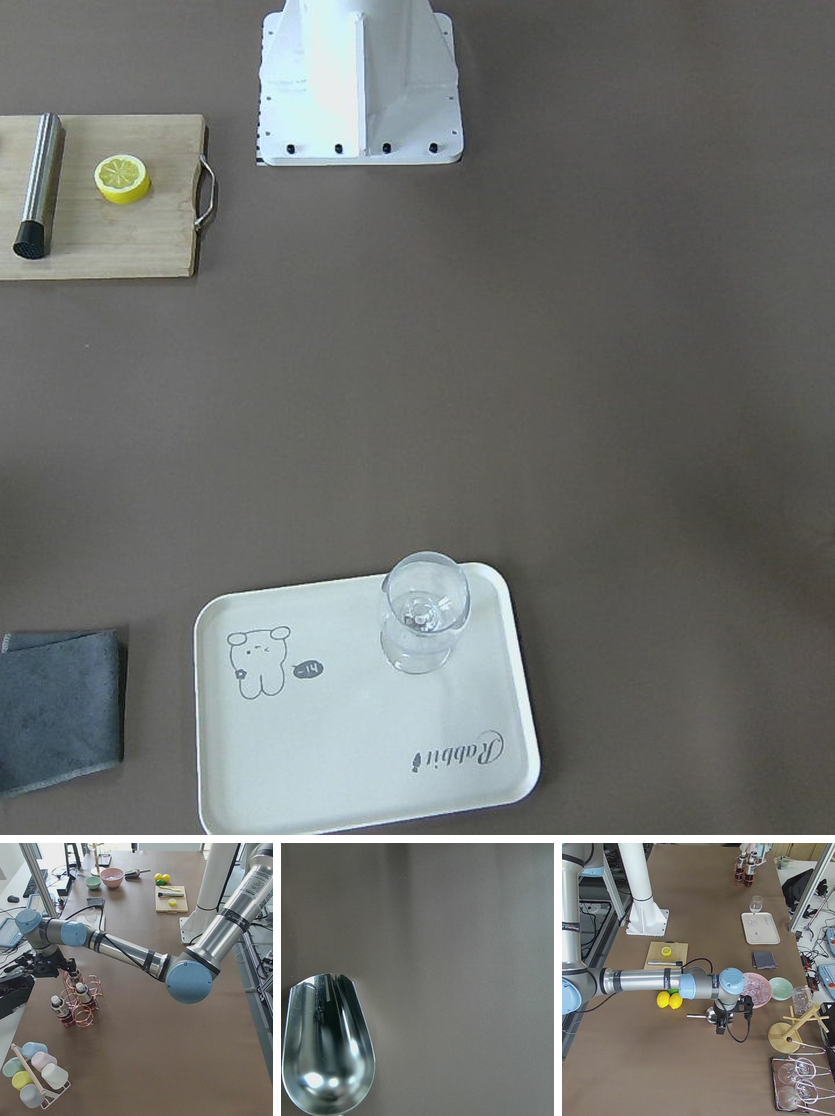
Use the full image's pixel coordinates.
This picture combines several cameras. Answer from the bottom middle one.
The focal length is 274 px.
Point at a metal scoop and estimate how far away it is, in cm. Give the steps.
Location: (327, 1045)
Edge pixels: (283, 1047), (374, 1053)
Size in the image = √((374 − 283)² + (1053 − 1047)²) = 91 px
Actual size ≈ 9.6 cm
Distance from the camera = focal length × actual size ÷ size in the image = 274 × 9.6 ÷ 91 = 28.9 cm
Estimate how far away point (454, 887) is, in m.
0.311
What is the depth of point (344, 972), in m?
0.316
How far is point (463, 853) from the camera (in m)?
0.309
